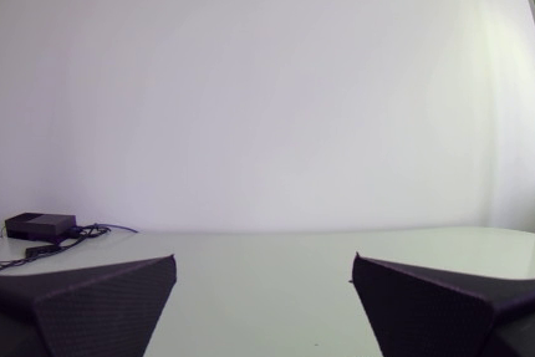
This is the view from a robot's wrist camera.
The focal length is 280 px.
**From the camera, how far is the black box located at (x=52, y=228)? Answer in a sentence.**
The camera is 61.5 cm from the black box located at (x=52, y=228).

